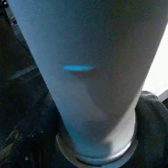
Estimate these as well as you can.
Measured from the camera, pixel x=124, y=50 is 0.043 m away.
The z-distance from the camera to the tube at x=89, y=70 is 0.047 m.
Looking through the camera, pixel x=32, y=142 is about 0.063 m away.
